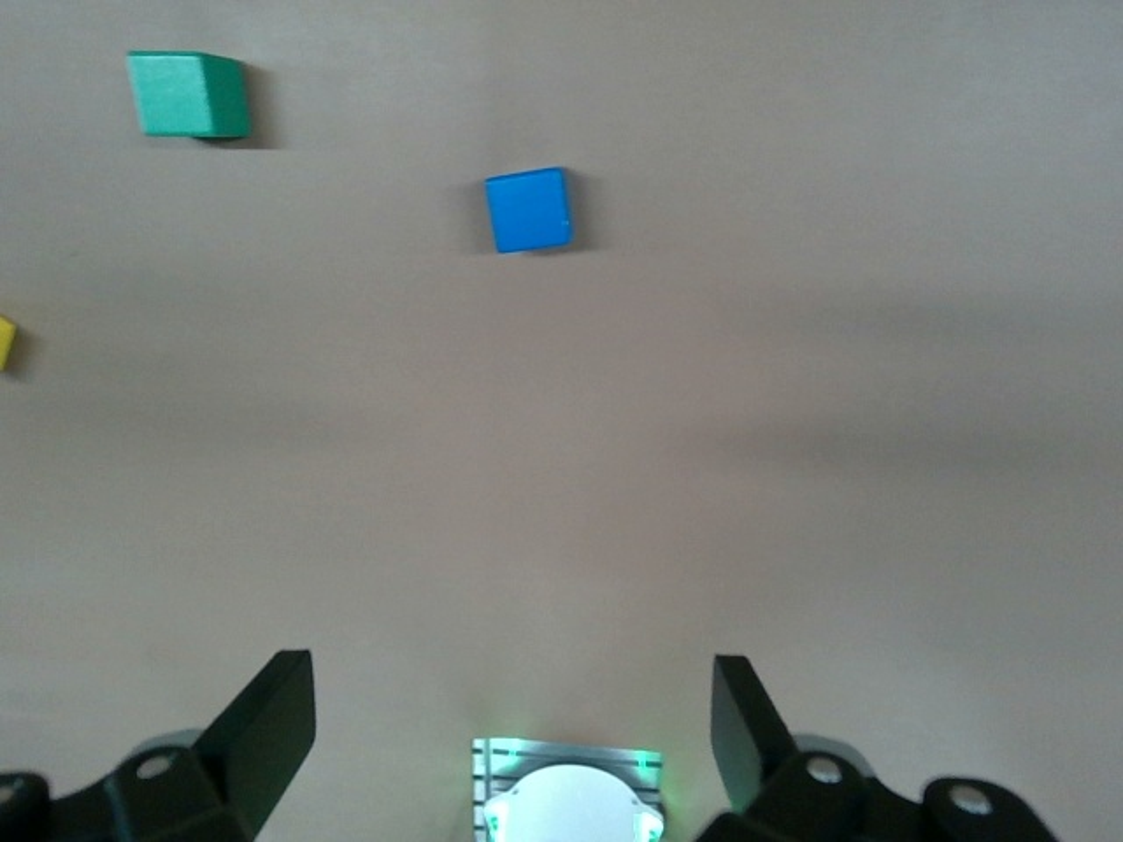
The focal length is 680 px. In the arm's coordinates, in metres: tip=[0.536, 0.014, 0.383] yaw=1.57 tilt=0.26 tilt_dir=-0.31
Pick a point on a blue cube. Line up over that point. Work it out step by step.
Blue cube: at (529, 202)
Where the gripper would land: (586, 322)
Gap right in the picture ≈ -0.037 m
Gap up in the picture ≈ 0.091 m
Picture right, in the arm's axes = (cos(yaw), sin(yaw)) = (cos(1.57), sin(1.57)) = (0.001, 1.000)
Picture up, in the arm's axes = (-sin(yaw), cos(yaw)) = (-1.000, 0.001)
Move = gap right × picture right + gap up × picture up = -0.037 × (0.001, 1.000) + 0.091 × (-1.000, 0.001) = (-0.091, -0.037) m
Target = tip + move = (0.536, 0.014) + (-0.091, -0.037) = (0.445, -0.023) m
Length of the move = √((-0.091)² + (-0.037)²) = 0.098 m
Lined up to begin with (within 0.02 m)? 0.098 ≥ 0.02, so no
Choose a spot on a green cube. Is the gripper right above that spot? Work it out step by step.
Green cube: at (188, 95)
Where the gripper would land: (586, 322)
Gap right in the picture ≈ -0.256 m
Gap up in the picture ≈ 0.159 m
Picture right, in the arm's axes = (cos(yaw), sin(yaw)) = (cos(1.57), sin(1.57)) = (0.001, 1.000)
Picture up, in the arm's axes = (-sin(yaw), cos(yaw)) = (-1.000, 0.001)
Move = gap right × picture right + gap up × picture up = -0.256 × (0.001, 1.000) + 0.159 × (-1.000, 0.001) = (-0.159, -0.256) m
Target = tip + move = (0.536, 0.014) + (-0.159, -0.256) = (0.377, -0.242) m
Length of the move = √((-0.159)² + (-0.256)²) = 0.301 m
Lined up (within 0.02 m)? 0.301 ≥ 0.02, so no
